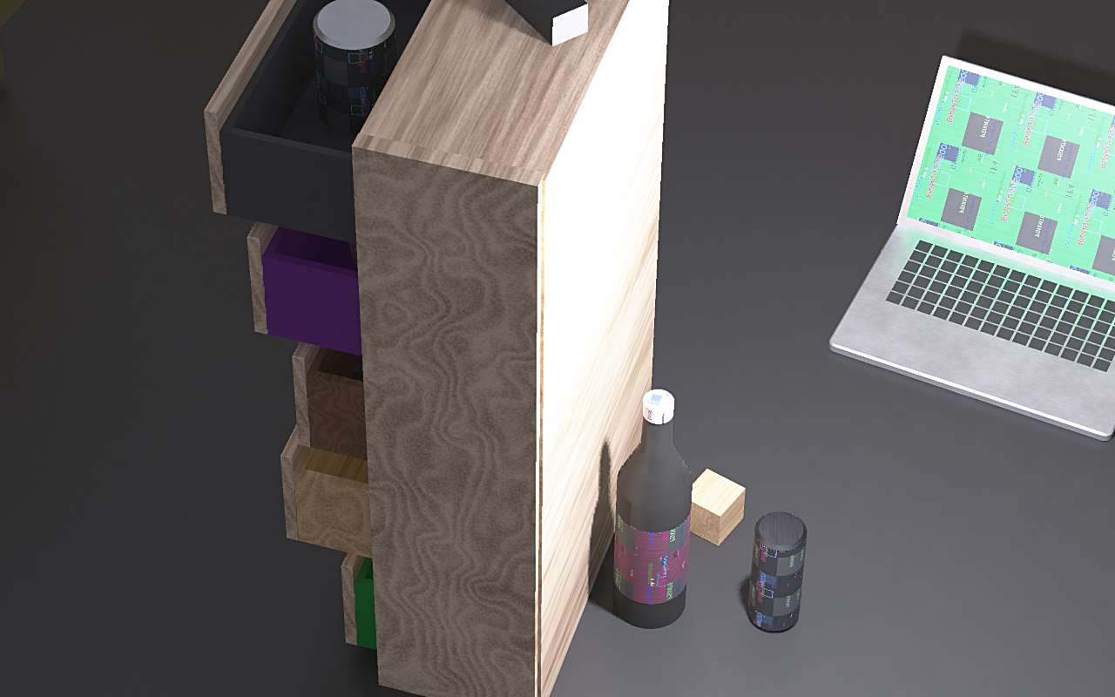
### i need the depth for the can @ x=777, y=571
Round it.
3.1 m.

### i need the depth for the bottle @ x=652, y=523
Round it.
3.1 m.

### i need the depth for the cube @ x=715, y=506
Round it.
3.2 m.

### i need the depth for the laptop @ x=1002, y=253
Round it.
3.6 m.

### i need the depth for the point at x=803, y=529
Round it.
3.1 m.

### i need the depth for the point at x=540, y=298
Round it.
2.7 m.

